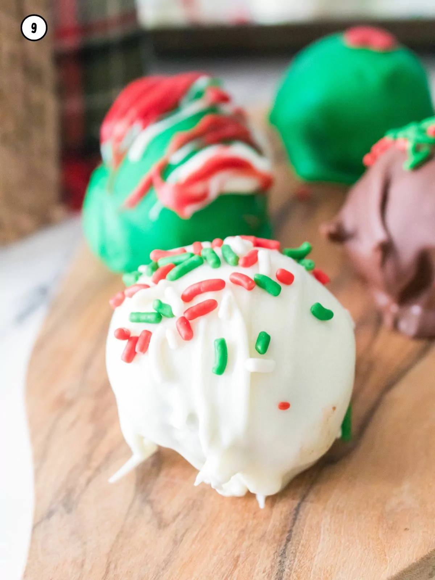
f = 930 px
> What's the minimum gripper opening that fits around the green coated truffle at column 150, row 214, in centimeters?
That'd be about 3.4 centimeters.
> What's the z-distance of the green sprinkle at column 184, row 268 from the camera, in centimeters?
I'd say 13.4 centimeters.
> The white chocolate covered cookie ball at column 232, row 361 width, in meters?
Looks like 0.036 meters.
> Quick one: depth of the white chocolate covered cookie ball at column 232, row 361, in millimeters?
125 millimeters from the camera.
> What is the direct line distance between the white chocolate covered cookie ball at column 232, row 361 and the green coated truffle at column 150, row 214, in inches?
Estimated: 1.7 inches.
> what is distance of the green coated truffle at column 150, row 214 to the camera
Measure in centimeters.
16.1 centimeters.
